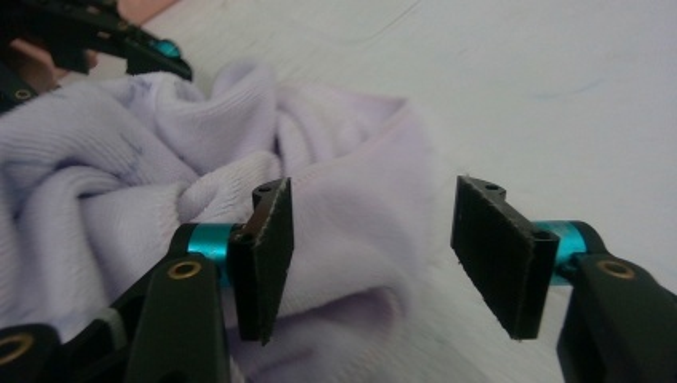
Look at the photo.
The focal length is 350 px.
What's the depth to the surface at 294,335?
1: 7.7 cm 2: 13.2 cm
2
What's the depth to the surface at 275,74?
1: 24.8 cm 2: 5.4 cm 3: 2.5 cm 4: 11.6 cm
1
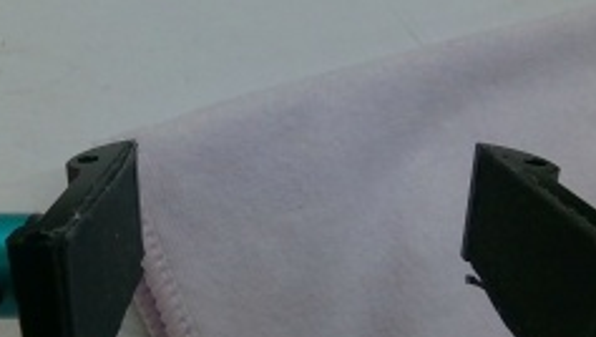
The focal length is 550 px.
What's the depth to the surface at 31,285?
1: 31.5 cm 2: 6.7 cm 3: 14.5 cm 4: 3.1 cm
2
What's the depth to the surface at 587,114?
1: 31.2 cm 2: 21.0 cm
2
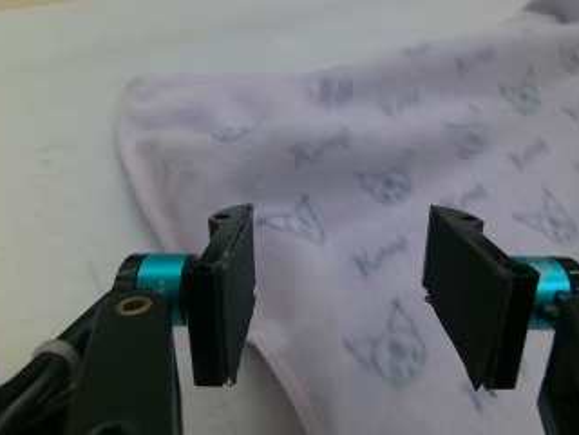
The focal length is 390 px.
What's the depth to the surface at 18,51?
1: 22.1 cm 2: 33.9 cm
1
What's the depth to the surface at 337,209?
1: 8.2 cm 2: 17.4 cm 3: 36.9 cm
2
